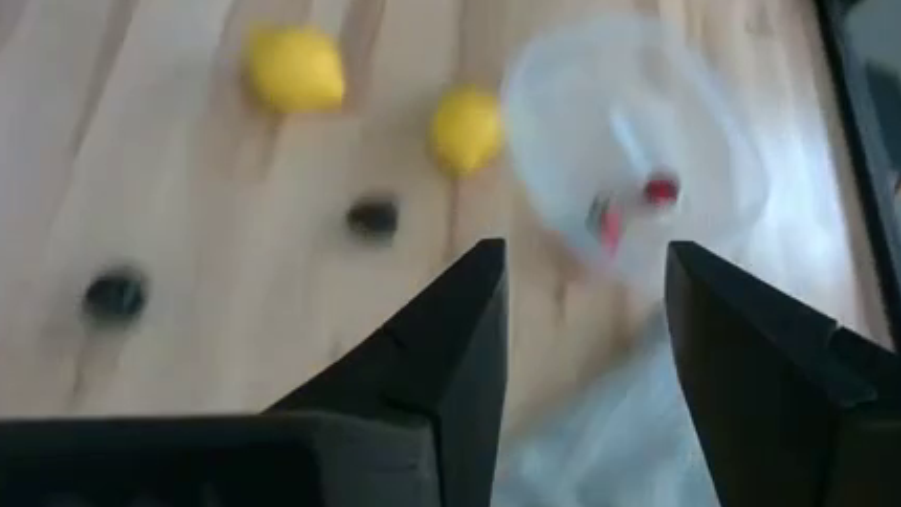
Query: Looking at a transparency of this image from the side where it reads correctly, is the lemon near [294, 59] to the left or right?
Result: left
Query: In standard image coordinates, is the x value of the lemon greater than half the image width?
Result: no
